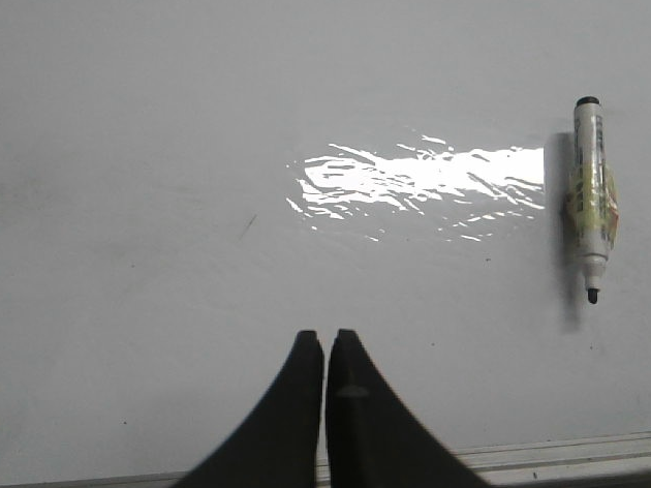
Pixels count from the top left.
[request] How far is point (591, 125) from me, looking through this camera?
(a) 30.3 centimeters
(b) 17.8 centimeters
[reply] a
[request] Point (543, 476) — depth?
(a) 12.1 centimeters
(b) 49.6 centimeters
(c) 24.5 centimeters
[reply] c
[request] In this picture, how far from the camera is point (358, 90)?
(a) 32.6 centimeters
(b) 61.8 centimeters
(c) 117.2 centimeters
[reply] a
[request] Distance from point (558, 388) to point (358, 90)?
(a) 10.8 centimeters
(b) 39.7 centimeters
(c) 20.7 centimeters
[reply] c
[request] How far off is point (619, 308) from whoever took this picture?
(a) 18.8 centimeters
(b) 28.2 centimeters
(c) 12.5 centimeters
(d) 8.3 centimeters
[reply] b
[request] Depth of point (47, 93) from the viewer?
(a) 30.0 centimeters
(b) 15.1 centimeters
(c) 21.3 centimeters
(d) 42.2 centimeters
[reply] a
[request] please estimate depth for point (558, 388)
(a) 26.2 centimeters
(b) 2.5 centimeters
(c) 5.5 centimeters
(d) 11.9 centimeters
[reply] a
